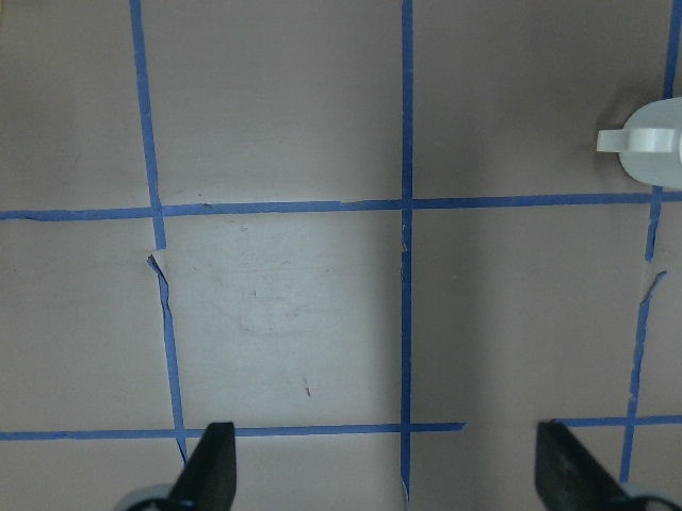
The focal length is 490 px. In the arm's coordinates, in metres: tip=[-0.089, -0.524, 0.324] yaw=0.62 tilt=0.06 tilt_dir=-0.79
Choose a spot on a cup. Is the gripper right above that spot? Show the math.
Cup: at (656, 144)
Where the gripper would land: (355, 258)
Gap right in the picture ~ 0.234 m
Gap up in the picture ~ 0.100 m
Picture right, in the arm's axes = (cos(yaw), sin(yaw)) = (cos(0.62), sin(0.62)) = (0.814, 0.581)
Picture up, in the arm's axes = (-sin(yaw), cos(yaw)) = (-0.581, 0.814)
Move = gap right * picture right + gap up * picture up = 0.234 * (0.814, 0.581) + 0.100 * (-0.581, 0.814) = (0.132, 0.217) m
New position = tip + move = (-0.089, -0.524) + (0.132, 0.217) = (0.043, -0.307) m
Length of the move = sqrt(0.132**2 + 0.217**2) = 0.254 m
Lined up (within 0.02 m)? 0.254 >= 0.02, so no
